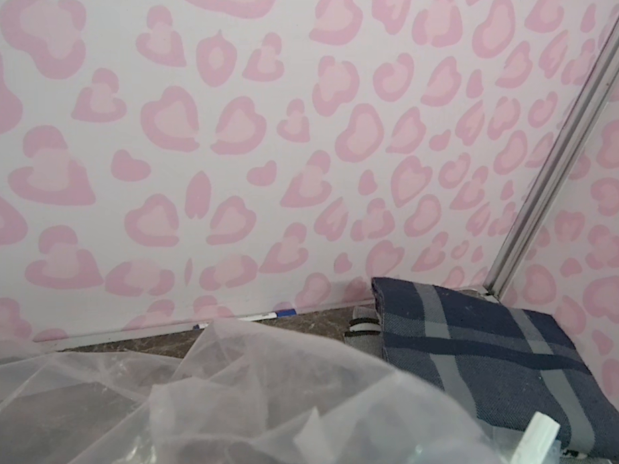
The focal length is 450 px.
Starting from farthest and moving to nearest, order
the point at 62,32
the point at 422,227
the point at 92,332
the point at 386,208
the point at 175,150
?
the point at 422,227
the point at 386,208
the point at 92,332
the point at 175,150
the point at 62,32

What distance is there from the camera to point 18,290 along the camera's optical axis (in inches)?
18.72

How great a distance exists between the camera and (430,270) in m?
0.768

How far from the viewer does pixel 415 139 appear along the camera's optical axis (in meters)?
0.606

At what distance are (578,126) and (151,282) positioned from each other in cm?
68.9

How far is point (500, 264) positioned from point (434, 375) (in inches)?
17.39

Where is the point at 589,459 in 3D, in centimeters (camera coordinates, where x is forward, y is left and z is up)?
(49.6, -32.7, -24.8)

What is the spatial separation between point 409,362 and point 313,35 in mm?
347

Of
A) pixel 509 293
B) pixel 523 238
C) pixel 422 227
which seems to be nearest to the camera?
pixel 422 227

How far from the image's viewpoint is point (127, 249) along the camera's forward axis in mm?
505

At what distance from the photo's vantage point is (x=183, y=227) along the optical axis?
1.710 ft

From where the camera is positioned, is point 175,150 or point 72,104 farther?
point 175,150

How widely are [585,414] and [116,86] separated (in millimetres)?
586

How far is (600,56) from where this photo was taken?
682 millimetres

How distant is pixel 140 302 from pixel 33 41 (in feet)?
0.910

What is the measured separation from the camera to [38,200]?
1.449 feet

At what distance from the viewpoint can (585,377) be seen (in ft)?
1.765

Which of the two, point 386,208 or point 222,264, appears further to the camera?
point 386,208

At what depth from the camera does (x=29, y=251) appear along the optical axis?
46.2cm

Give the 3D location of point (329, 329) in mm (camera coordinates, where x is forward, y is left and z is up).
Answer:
(621, -30, -127)

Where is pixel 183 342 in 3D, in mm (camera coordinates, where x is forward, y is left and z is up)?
(536, 145, -121)

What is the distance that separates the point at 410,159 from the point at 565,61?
0.951 feet

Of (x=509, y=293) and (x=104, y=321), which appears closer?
(x=104, y=321)
